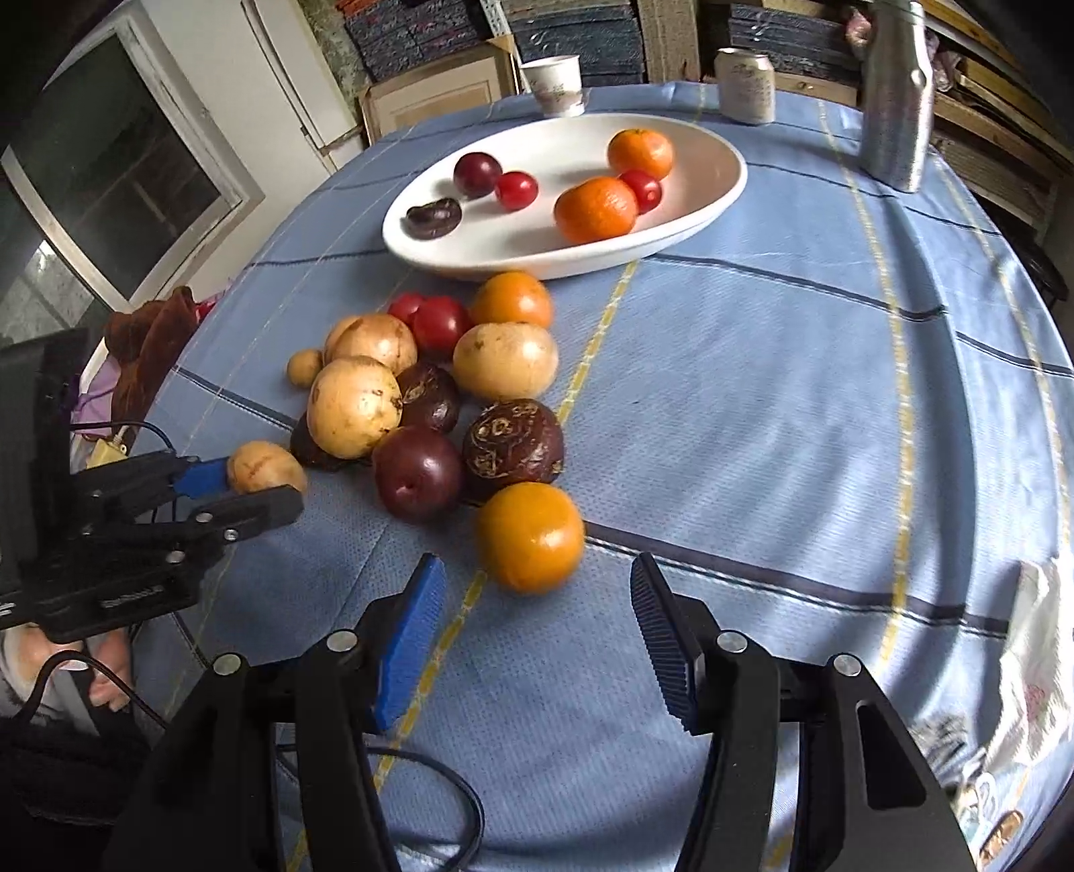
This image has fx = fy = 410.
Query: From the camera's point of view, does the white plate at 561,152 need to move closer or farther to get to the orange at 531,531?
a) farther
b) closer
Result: b)
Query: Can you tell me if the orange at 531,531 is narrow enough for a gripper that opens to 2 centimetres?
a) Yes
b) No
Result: b)
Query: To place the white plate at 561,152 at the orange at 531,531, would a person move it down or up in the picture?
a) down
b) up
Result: a)
